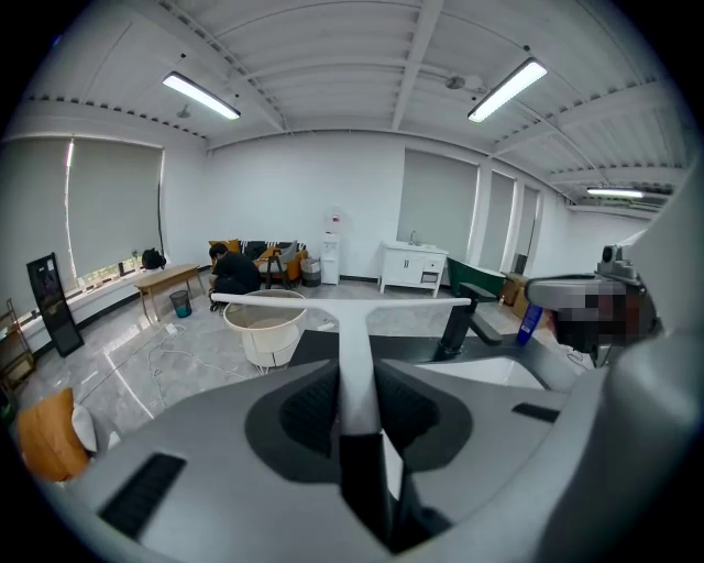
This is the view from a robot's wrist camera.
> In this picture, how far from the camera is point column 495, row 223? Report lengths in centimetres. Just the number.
261.1
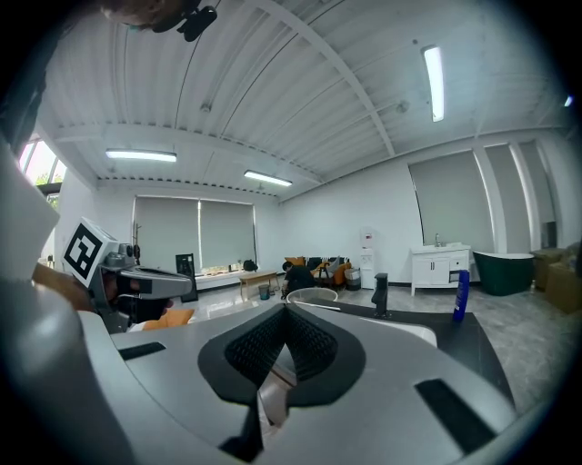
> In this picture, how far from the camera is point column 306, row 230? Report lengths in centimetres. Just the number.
401.4
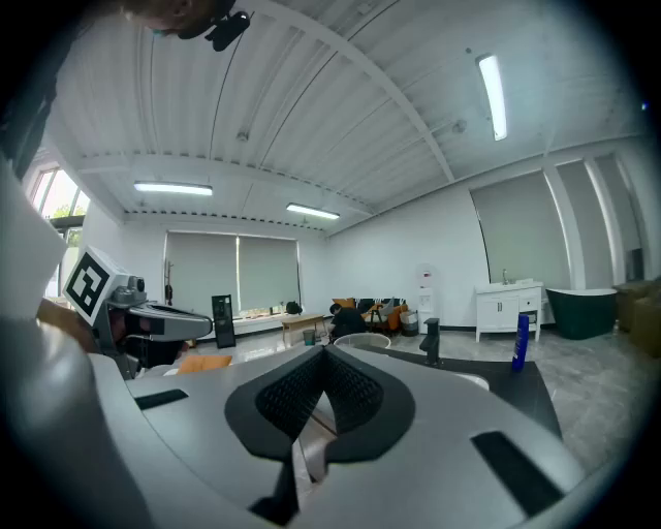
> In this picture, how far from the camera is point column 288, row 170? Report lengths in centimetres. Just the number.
205.1
